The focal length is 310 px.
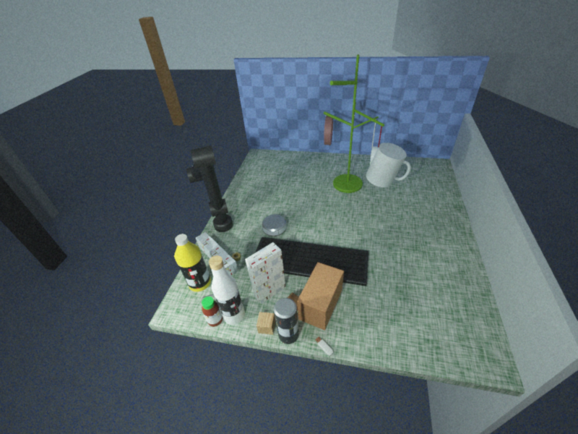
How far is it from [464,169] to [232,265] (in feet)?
3.043

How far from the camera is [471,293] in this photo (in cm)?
85.5

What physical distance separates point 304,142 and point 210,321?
93.6 cm

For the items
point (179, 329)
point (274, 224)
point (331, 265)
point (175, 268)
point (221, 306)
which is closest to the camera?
point (221, 306)

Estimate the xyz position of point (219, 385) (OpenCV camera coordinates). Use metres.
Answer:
(-0.323, 0.779, 1.426)

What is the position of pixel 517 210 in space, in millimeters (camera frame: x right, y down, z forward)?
(589, -18, 793)

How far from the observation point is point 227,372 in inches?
57.77

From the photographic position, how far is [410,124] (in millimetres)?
1290

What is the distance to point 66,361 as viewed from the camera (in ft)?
5.106

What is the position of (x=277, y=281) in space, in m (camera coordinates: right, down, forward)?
(-0.033, 0.181, 0.862)

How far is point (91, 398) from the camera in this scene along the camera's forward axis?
1419mm

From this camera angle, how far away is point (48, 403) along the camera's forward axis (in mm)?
1414

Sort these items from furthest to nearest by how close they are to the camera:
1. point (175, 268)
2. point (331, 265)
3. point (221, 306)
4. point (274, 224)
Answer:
point (175, 268)
point (274, 224)
point (331, 265)
point (221, 306)

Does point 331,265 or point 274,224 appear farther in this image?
point 274,224

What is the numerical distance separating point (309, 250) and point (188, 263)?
0.371 meters

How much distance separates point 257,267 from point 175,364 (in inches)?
41.84

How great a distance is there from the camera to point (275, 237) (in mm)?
1062

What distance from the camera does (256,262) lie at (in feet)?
2.528

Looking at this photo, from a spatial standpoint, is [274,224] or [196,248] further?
[274,224]

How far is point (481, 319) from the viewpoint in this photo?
0.797m

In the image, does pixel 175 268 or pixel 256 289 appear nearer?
pixel 256 289

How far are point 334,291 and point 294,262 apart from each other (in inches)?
8.05

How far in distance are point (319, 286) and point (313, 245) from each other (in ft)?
0.728
